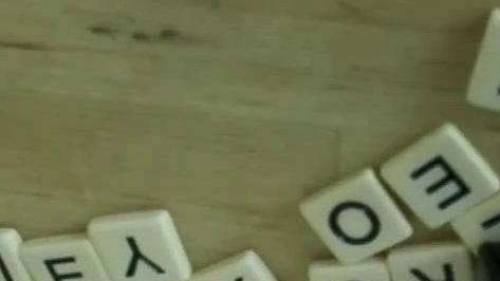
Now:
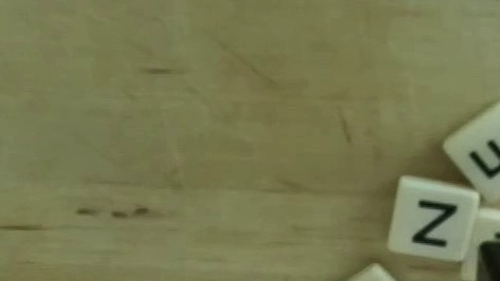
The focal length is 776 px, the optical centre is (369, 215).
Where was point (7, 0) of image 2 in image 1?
out of view
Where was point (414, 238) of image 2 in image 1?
out of view
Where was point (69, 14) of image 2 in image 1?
out of view
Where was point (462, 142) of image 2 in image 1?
out of view
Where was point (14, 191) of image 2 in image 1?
out of view
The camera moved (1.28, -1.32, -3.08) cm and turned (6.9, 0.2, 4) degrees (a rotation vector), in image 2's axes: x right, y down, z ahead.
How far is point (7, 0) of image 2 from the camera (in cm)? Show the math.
Match in image 1: out of view, so can't triangulate
Depth ≈ 16.2 cm
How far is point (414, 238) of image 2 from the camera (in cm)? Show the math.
Match in image 1: out of view, so can't triangulate
Depth ≈ 18.0 cm
